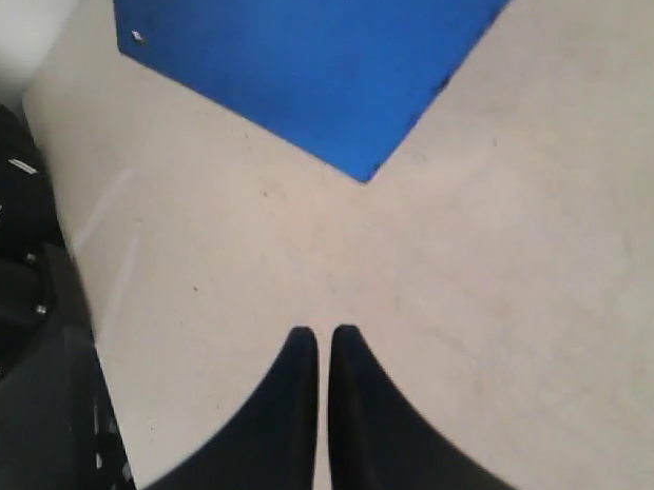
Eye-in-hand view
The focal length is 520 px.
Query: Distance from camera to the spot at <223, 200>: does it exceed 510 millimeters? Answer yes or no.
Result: No
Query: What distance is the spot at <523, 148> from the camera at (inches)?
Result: 10.5 inches from the camera.
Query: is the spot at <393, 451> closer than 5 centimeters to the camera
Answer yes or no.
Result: No
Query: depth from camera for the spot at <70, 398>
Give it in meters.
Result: Roughly 0.397 meters from the viewpoint.
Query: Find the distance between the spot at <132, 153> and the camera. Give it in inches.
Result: The camera is 20.6 inches from the spot at <132, 153>.
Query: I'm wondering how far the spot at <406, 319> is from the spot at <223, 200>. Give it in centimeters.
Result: That's roughly 19.3 centimeters.
